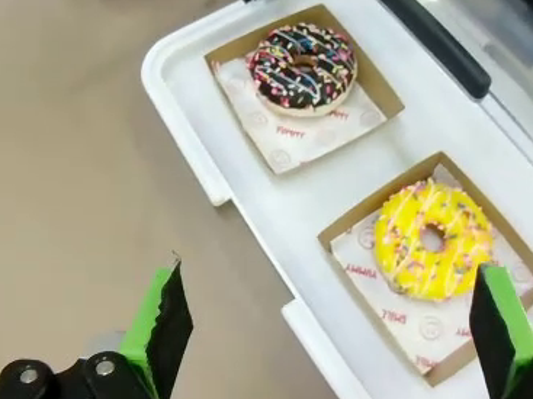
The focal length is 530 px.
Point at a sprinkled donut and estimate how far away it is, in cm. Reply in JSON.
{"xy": [304, 67], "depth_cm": 46.5}
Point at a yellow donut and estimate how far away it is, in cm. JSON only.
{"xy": [420, 273], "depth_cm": 37.6}
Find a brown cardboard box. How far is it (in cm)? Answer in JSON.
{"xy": [484, 202], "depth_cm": 40.8}
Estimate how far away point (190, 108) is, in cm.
47.5
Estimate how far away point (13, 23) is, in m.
0.540
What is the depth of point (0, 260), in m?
0.408
